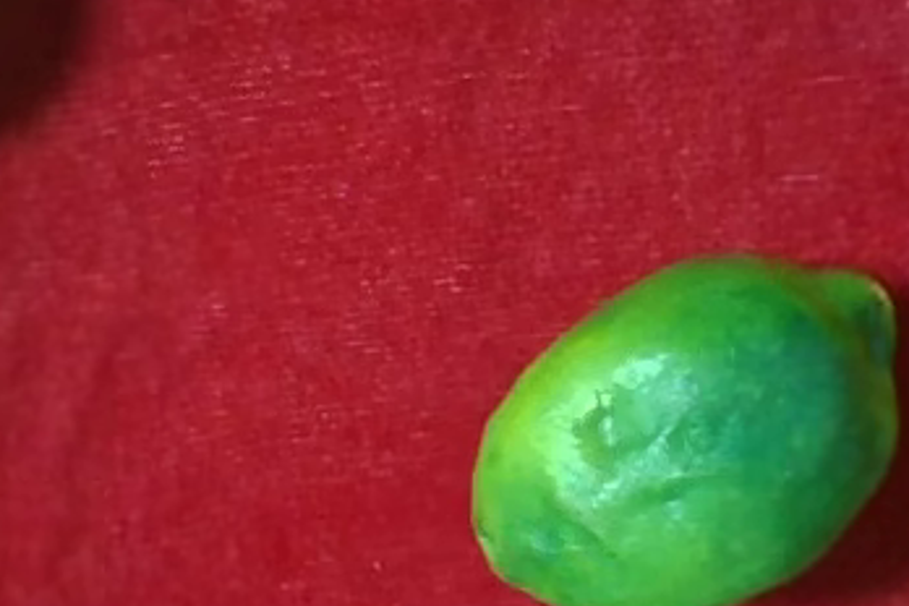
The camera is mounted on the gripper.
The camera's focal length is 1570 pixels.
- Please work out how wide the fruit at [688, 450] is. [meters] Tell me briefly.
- The fruit at [688, 450] is approximately 0.058 m in width.
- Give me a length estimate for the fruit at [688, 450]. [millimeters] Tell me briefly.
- The estimated length of the fruit at [688, 450] is 85 mm.
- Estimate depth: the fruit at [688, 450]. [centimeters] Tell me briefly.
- The distance between the lens and the fruit at [688, 450] is 26.5 cm.
